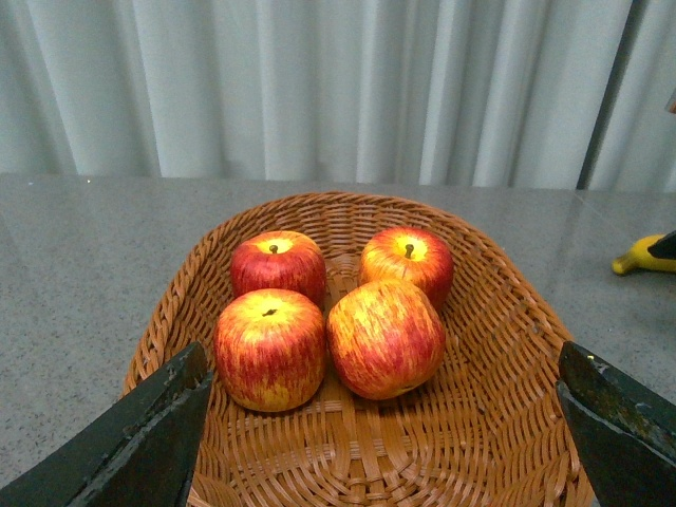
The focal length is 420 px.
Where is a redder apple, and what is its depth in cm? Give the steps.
Location: (268, 333)
Edges: (269, 289), (269, 411)
Apparent span = 411 - 289 = 122 px
True span ~ 7.1 cm
Depth = focal length * true span / apparent span = 420 * 7.1 / 122 = 24.4 cm
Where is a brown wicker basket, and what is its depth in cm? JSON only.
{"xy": [477, 437], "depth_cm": 24.1}
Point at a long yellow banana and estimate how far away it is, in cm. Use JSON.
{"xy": [637, 258], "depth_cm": 42.3}
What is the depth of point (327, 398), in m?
0.263
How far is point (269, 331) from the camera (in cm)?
23.0
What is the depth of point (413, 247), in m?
0.306
